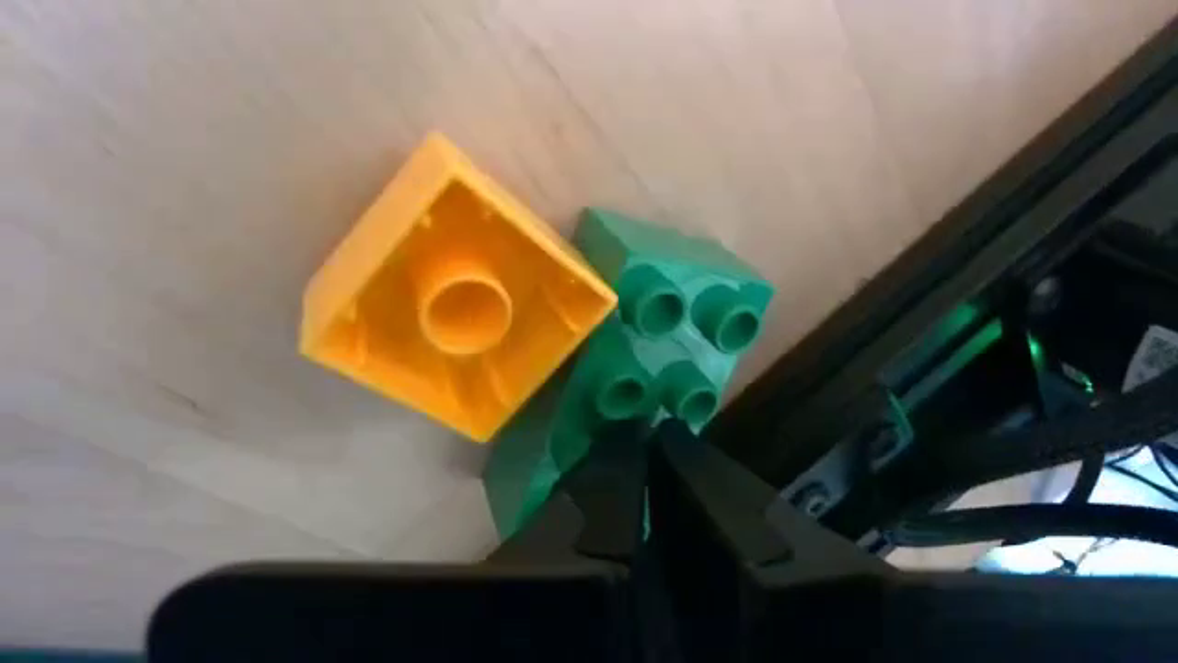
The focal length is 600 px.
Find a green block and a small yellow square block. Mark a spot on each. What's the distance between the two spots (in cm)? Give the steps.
Green block: at (648, 371), depth ≈ 9.7 cm
Small yellow square block: at (455, 297), depth ≈ 8.4 cm
Gap across the image ≈ 3.1 cm
Depth gap = 9.7 - 8.4 = 1.3 cm
Distance = sqrt(gap across the image^2 + depth gap^2) = sqrt(3.1^2 + 1.3^2) = 3.4 cm
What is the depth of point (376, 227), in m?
0.083
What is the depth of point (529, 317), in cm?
8.7
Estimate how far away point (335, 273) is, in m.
0.085
